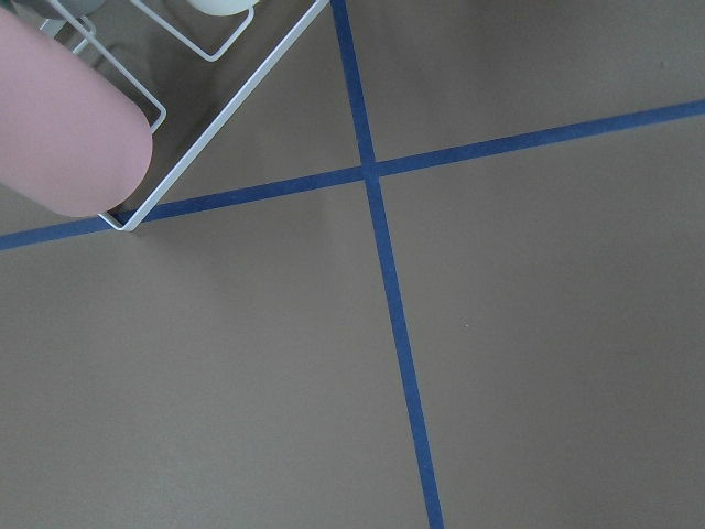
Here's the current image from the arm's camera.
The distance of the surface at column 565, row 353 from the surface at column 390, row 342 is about 12 centimeters.
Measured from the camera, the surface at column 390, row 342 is 36 centimeters away.
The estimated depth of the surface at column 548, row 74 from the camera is 36 centimeters.
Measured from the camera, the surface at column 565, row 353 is 36 centimeters away.
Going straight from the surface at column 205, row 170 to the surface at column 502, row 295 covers 23 centimeters.
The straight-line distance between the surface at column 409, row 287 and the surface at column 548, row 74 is 18 centimeters.
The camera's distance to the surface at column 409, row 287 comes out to 36 centimeters.
